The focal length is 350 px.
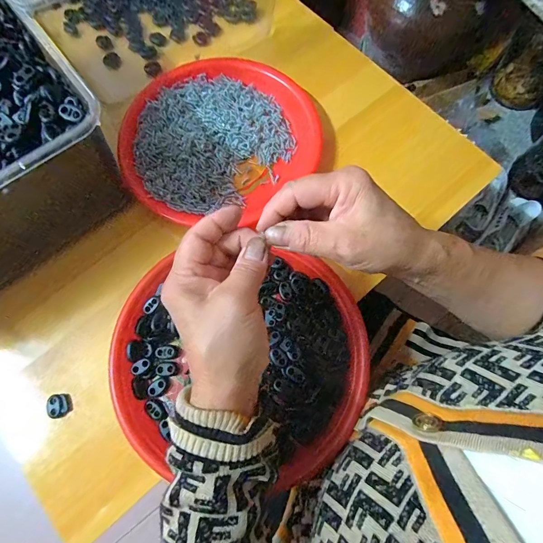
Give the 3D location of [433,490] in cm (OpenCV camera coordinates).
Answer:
(8.4, 11.4, 18.3)

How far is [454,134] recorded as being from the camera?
1.414 feet

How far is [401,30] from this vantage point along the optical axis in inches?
34.10

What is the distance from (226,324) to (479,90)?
1.170 m

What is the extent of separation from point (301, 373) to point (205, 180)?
0.233 m

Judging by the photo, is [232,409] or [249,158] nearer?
[232,409]

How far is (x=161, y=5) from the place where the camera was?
0.491 m

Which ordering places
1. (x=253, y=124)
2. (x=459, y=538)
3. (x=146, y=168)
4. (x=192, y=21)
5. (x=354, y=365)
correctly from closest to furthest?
(x=459, y=538) → (x=354, y=365) → (x=146, y=168) → (x=253, y=124) → (x=192, y=21)

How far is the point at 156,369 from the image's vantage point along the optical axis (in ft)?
1.125

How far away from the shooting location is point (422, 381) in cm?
24.9

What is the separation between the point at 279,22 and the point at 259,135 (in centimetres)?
18.7

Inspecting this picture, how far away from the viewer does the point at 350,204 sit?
9.12 inches

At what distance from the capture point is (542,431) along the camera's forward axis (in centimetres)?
17.5

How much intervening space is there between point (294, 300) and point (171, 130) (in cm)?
23.7

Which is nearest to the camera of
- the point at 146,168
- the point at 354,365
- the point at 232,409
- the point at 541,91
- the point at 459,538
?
the point at 459,538

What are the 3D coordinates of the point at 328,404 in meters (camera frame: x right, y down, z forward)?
(0.054, 0.126, 0.332)

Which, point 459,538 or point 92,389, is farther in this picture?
point 92,389

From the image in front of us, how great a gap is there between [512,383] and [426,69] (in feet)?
3.371

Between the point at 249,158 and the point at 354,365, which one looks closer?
the point at 354,365

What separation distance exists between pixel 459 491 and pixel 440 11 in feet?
3.206

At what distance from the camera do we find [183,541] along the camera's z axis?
20.8cm

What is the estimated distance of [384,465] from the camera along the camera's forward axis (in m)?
0.211

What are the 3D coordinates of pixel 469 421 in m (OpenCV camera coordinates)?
(0.114, 0.086, 0.202)
